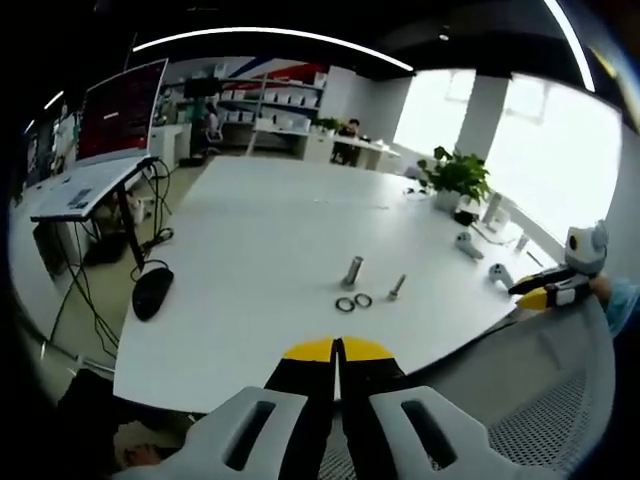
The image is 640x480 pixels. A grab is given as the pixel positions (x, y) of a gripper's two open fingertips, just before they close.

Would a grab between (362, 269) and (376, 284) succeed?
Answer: No

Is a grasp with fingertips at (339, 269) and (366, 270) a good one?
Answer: Yes

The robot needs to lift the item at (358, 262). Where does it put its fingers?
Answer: [[344, 264], [366, 277]]

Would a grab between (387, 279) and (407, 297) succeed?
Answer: Yes

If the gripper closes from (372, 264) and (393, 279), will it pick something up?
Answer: No

